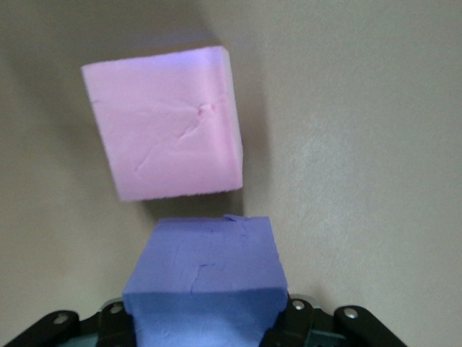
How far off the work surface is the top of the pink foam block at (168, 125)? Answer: 6.2cm
